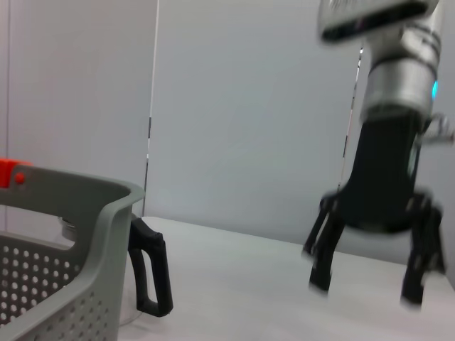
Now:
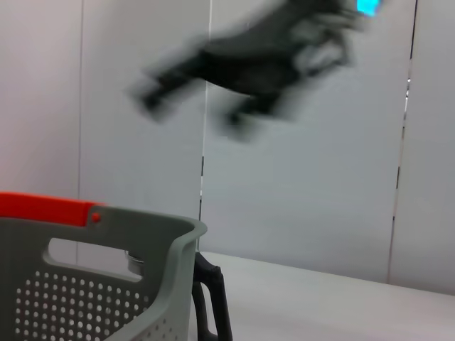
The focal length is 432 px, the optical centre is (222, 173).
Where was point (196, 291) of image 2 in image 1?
[136, 258]
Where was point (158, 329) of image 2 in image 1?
[85, 303]
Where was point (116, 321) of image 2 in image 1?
[44, 291]
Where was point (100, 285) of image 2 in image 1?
[26, 252]
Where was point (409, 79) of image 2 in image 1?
[361, 50]
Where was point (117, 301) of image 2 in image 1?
[45, 270]
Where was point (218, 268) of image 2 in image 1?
[160, 234]
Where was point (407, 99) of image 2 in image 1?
[358, 69]
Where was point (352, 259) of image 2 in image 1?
[297, 226]
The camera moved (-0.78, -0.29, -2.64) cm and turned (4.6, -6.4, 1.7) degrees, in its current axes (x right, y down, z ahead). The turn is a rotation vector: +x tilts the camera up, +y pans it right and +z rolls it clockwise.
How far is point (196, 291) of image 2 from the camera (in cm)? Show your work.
In image 1: (136, 258)
Lens distortion: small
Without the rotation = (136, 258) rotated by (-4.6, 6.4, -1.7) degrees = (187, 295)
Parallax in x = 187 − 196 = -9 px, too small to triangulate
Depth ≈ 50.8 cm
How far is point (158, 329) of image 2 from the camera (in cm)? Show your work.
In image 1: (85, 303)
Lens distortion: small
Without the rotation = (85, 303) rotated by (-4.6, 6.4, -1.7) degrees = (138, 341)
Parallax in x = 138 − 158 = -20 px
Pixels from centre = 138 − 222 = -84 px
Depth = (focal length × move right − pixels from centre × move ahead) / parallax = (432 × (-0.78) − (-84) × (-2.64)) / (-20) = (-336.96 − 221.76) / (-20) = -558.72 / (-20) = 27.9 cm
